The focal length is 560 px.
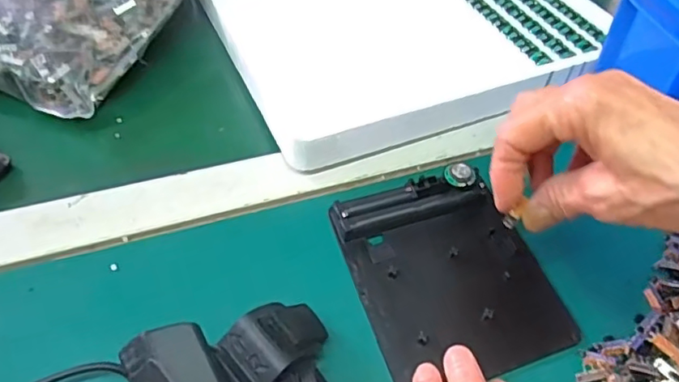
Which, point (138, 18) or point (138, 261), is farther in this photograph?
point (138, 18)

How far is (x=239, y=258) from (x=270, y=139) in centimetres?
9.3

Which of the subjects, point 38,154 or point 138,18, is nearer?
point 38,154

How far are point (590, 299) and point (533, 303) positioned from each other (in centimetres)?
3.7

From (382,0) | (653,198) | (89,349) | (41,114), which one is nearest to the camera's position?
(653,198)

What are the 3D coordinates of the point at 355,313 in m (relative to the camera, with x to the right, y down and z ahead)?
(0.010, 0.068, 0.316)

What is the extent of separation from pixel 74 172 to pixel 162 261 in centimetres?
9.4

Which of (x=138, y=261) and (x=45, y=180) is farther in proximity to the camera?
(x=45, y=180)

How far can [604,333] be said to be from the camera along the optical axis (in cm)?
30.9

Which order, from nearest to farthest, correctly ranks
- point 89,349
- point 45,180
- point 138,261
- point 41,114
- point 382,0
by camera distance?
point 89,349
point 138,261
point 45,180
point 41,114
point 382,0

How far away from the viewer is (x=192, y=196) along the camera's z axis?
14.37 inches

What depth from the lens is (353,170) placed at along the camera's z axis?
0.377 metres

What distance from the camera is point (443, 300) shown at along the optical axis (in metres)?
0.318

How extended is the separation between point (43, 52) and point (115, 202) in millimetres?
129

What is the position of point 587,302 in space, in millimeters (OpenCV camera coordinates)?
(148, 66, 324)

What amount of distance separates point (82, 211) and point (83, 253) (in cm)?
3.1

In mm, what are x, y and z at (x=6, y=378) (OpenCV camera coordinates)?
(-159, 90, 292)

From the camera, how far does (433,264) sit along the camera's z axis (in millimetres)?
332

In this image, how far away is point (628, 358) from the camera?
29.4 cm

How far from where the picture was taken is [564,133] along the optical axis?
236 millimetres

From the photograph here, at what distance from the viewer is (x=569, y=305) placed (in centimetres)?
32.1

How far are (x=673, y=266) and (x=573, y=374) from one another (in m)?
0.108

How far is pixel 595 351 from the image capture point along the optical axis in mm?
301
